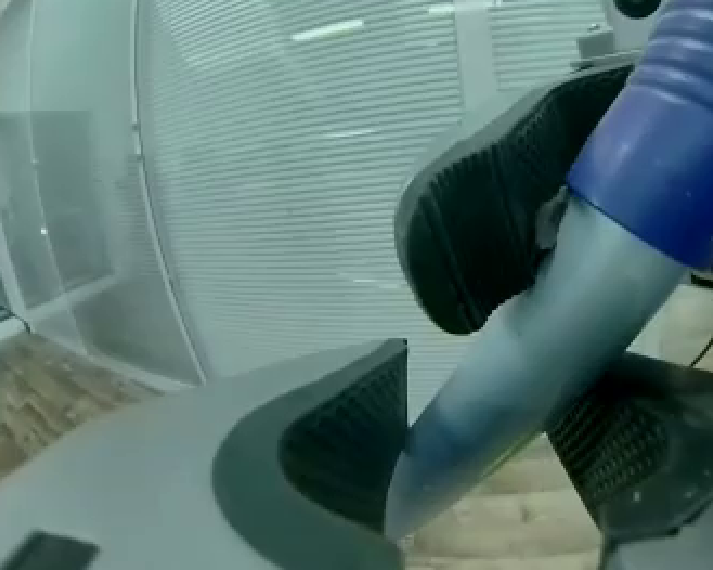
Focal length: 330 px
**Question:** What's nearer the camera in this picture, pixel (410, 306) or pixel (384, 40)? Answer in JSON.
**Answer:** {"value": "pixel (384, 40)"}

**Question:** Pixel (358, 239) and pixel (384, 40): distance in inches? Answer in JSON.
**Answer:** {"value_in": 22.3}

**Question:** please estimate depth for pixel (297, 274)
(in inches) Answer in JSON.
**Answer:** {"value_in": 43.7}

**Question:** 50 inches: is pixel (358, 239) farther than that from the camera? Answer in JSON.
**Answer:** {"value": false}

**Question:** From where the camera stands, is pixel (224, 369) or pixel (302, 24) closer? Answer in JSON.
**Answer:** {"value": "pixel (302, 24)"}

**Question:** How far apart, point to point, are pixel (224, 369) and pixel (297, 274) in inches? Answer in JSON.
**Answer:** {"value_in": 26.5}

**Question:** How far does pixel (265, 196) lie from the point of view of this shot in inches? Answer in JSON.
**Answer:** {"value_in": 40.8}

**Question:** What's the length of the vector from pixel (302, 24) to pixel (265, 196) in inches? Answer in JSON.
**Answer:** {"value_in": 20.8}

